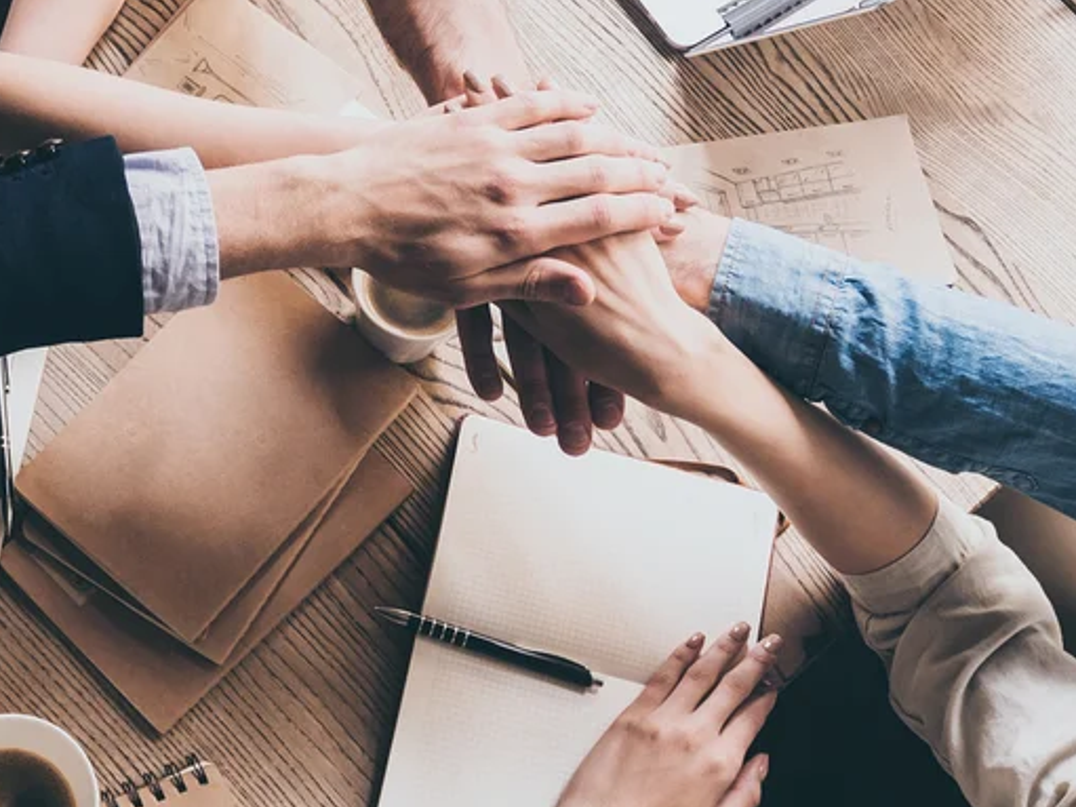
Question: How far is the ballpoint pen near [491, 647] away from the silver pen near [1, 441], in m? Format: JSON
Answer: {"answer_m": 0.34}

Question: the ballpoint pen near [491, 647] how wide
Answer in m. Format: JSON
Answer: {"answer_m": 0.01}

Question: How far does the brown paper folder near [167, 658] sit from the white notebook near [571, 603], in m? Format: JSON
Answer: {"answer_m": 0.26}

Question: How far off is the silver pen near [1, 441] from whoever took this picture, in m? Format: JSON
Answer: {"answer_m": 1.24}

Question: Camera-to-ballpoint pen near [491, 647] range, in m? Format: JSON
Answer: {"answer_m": 1.24}

